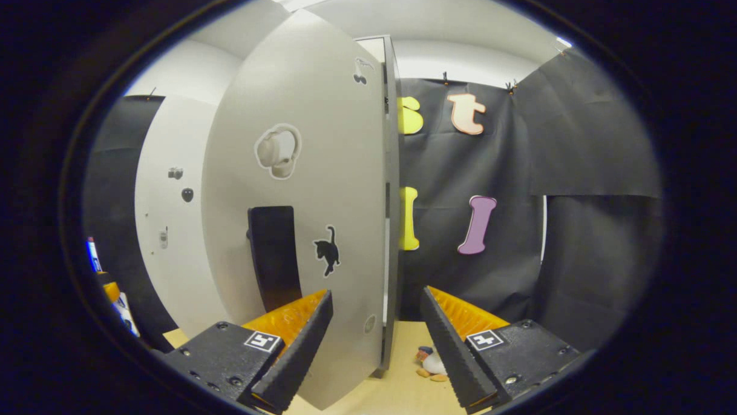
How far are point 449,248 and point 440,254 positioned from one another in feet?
0.181

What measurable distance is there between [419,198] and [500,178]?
0.394 meters

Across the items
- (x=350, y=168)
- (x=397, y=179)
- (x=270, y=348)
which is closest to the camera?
(x=270, y=348)

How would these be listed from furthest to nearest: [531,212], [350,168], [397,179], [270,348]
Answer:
1. [531,212]
2. [397,179]
3. [350,168]
4. [270,348]

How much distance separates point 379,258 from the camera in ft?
0.934

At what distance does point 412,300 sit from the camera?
83.9 centimetres

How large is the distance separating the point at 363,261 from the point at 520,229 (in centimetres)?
83.8

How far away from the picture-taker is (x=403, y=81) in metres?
0.819

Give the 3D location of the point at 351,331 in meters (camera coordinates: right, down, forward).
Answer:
(-0.024, 0.192, 0.217)

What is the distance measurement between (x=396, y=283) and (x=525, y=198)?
79.8cm

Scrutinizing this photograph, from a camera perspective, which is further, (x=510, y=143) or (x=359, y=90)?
(x=510, y=143)

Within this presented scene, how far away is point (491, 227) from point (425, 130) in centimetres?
58.0

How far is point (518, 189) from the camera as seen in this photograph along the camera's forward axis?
690 millimetres

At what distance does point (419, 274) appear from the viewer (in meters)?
0.825

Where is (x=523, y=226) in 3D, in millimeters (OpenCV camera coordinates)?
(718, 92, 684)

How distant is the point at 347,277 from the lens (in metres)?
0.212

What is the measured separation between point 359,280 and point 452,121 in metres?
0.870

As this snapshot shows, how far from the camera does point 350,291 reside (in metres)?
0.218

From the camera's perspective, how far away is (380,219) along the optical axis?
28.4cm

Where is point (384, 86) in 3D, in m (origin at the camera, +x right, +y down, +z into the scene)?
(0.028, -0.253, 0.291)

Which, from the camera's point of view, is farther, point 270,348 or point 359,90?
point 359,90

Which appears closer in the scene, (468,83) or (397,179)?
(397,179)

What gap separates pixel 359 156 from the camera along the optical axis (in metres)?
0.230
